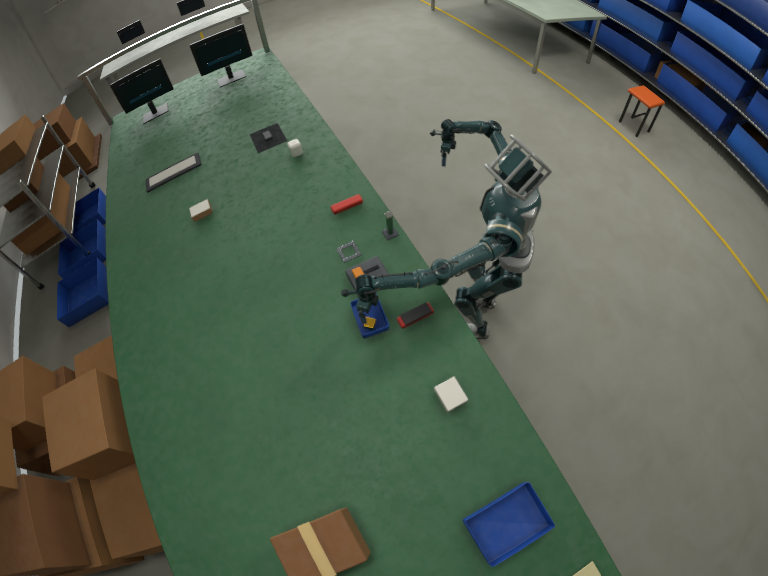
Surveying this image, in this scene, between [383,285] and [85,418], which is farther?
[85,418]

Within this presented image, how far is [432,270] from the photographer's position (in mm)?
1469

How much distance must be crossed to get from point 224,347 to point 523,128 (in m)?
3.551

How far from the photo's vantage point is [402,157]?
3.532 m

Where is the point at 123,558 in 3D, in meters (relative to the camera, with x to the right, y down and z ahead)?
(-1.696, 1.761, 1.714)

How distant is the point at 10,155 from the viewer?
2.381 m

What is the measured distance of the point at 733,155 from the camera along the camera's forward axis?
3.300m

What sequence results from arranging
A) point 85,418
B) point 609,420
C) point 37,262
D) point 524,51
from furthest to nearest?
point 524,51
point 37,262
point 609,420
point 85,418

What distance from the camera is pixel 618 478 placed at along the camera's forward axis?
206.3 cm

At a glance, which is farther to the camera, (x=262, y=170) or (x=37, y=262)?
(x=37, y=262)

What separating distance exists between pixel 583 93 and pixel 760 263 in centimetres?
294.3

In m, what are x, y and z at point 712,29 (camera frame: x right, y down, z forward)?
(3.934, -3.096, 2.753)

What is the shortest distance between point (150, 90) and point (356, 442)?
10.656ft

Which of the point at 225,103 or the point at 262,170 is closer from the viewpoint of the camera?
the point at 262,170

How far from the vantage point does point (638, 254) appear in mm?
2890

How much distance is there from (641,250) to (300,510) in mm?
3249

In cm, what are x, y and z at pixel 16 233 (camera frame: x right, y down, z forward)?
(-345.5, -51.2, 250.1)

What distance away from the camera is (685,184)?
3.292m

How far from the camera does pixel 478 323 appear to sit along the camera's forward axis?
2423 mm

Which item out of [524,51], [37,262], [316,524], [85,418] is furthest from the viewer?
[524,51]

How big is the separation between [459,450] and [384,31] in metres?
5.716

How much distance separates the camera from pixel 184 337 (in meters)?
1.809

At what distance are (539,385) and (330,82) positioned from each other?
4041 mm
